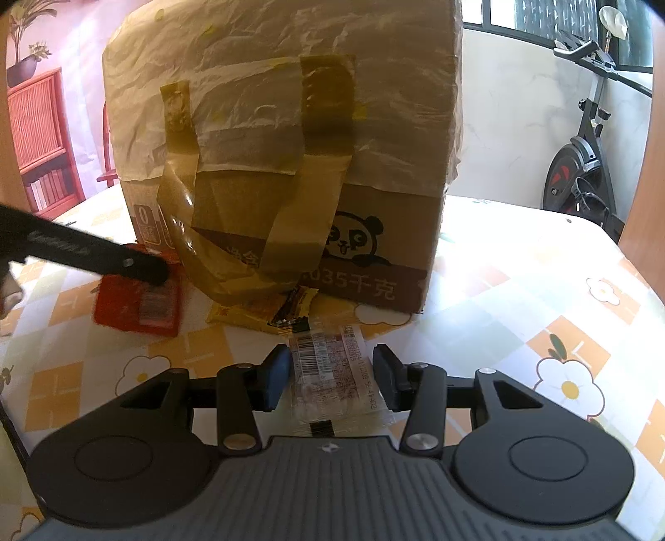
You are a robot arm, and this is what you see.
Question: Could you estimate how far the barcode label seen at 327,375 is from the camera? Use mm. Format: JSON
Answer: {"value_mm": 160}

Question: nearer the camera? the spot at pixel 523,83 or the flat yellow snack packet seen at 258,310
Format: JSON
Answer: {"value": "flat yellow snack packet seen at 258,310"}

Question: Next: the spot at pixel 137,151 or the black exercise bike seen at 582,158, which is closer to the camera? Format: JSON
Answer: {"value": "spot at pixel 137,151"}

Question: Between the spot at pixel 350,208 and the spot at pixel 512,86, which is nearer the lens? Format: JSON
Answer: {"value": "spot at pixel 350,208"}

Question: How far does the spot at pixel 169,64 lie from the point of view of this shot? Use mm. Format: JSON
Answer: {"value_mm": 154}

